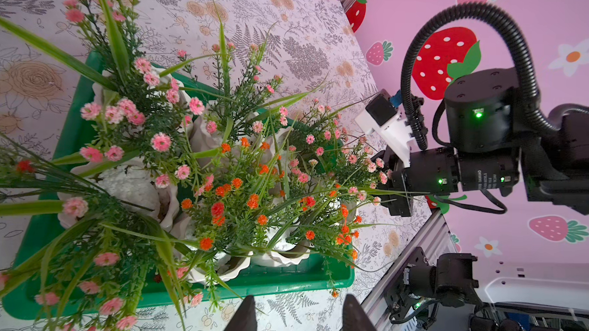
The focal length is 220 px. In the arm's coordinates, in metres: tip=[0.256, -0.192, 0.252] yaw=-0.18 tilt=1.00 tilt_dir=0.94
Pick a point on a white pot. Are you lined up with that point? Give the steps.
White pot: pixel (165, 211)
Spot straight below the gripper: (195, 285)
Gap right in the picture ≈ -0.051 m
Gap up in the picture ≈ 0.068 m
Picture right, in the arm's axes = (cos(yaw), sin(yaw)) = (cos(-0.18), sin(-0.18)) = (0.984, -0.179)
Picture up, in the arm's axes = (-sin(yaw), cos(yaw)) = (0.179, 0.984)
Move = gap right × picture right + gap up × picture up = -0.051 × (0.984, -0.179) + 0.068 × (0.179, 0.984) = (-0.038, 0.076) m
New position = tip + move = (0.256, -0.192) + (-0.038, 0.076) = (0.218, -0.116) m
Distance to move = √((-0.038)² + 0.076²) = 0.085 m
Lined up (within 0.02 m)? 0.085 ≥ 0.02, so no
